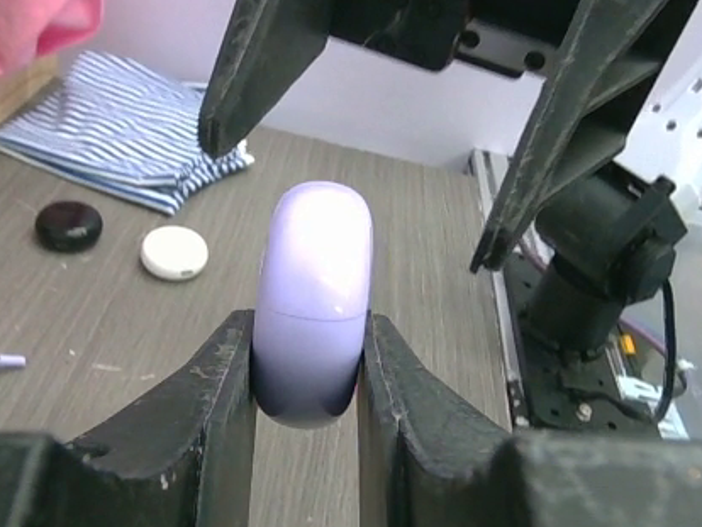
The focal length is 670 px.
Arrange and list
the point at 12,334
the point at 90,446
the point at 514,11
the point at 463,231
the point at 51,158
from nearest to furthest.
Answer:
1. the point at 90,446
2. the point at 514,11
3. the point at 12,334
4. the point at 51,158
5. the point at 463,231

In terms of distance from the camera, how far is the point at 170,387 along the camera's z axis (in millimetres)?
98

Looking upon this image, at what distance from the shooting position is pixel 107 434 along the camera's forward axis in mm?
78

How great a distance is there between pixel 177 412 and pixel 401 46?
14.3 centimetres

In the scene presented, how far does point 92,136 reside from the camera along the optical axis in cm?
58.7

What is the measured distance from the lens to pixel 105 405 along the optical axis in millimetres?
386

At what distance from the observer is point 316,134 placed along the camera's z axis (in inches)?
31.07

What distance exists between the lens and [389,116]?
2.526 ft

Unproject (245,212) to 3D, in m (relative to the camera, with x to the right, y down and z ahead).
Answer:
(-0.093, -0.045, 0.577)

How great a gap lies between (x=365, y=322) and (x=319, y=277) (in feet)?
0.04

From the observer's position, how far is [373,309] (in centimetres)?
51.4

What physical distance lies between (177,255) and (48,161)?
0.566 feet

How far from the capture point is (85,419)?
0.38 meters

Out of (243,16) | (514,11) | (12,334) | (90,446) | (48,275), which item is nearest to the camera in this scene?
(90,446)

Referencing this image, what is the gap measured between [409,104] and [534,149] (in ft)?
2.12

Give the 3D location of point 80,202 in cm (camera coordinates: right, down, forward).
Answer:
(-21.1, -4.8, 50.5)

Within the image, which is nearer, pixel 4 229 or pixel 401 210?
pixel 4 229

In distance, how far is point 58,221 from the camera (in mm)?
481

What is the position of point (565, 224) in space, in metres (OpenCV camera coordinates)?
(0.143, -0.026, 0.452)

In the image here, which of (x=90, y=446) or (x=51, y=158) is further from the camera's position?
(x=51, y=158)

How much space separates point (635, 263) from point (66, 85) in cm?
53.9

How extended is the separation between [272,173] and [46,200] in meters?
0.21
